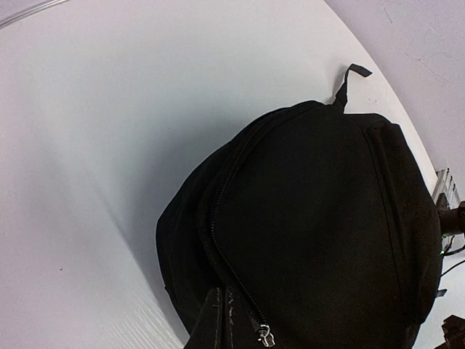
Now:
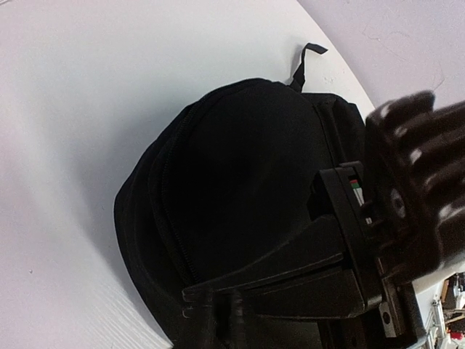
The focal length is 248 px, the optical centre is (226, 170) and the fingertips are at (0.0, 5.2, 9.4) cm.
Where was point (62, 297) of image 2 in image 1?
[91, 298]
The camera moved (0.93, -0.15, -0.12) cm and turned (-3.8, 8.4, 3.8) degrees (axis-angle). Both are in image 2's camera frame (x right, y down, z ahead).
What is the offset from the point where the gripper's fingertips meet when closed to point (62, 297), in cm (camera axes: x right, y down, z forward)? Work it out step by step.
In image 1: (91, 298)
Lens distortion: too large to triangulate
Estimated depth: about 19.5 cm
Right of the camera: about -17.0 cm
Down from the camera: about 13.2 cm
From the fingertips = (right, down, depth) - fingertips = (-17.0, 13.2, 19.5) - (0.0, 5.2, 9.4) = (-17.0, 8.0, 10.1) cm
Would closing now pinch that exact spot? no
